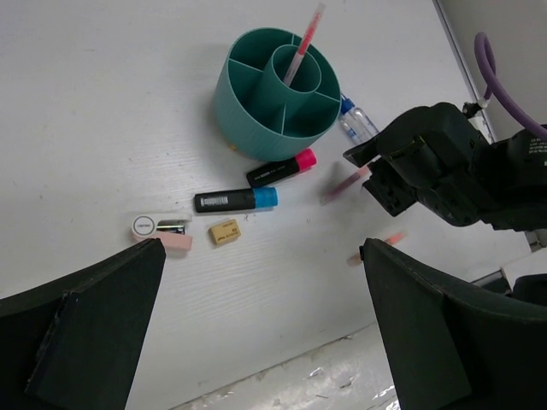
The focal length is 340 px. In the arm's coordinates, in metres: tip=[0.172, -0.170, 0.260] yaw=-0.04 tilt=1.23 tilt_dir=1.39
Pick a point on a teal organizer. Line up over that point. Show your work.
Teal organizer: at (268, 119)
Where the gripper would land: (185, 289)
Error right in the image ~ 0.075 m
Error up in the image ~ 0.199 m
Image right, in the arm's axes = (cos(yaw), sin(yaw)) = (cos(-0.04), sin(-0.04)) = (0.999, -0.040)
Image up, in the arm's axes = (-sin(yaw), cos(yaw)) = (0.040, 0.999)
Move = error right * image right + error up * image up = 0.075 * (0.999, -0.040) + 0.199 * (0.040, 0.999) = (0.083, 0.196) m
New position = tip + move = (0.172, -0.170) + (0.083, 0.196) = (0.255, 0.026) m
Length of the move = sqrt(0.083**2 + 0.196**2) = 0.213 m
Lined up to begin with (within 0.02 m)? 0.213 >= 0.02, so no
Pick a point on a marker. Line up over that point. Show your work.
Marker: at (240, 200)
Where the gripper would land: (185, 289)
Error right in the image ~ 0.056 m
Error up in the image ~ 0.107 m
Image right, in the arm's axes = (cos(yaw), sin(yaw)) = (cos(-0.04), sin(-0.04)) = (0.999, -0.040)
Image up, in the arm's axes = (-sin(yaw), cos(yaw)) = (0.040, 0.999)
Move = error right * image right + error up * image up = 0.056 * (0.999, -0.040) + 0.107 * (0.040, 0.999) = (0.060, 0.105) m
New position = tip + move = (0.172, -0.170) + (0.060, 0.105) = (0.232, -0.065) m
Length of the move = sqrt(0.060**2 + 0.105**2) = 0.121 m
Lined up to begin with (within 0.02 m)? 0.121 >= 0.02, so no
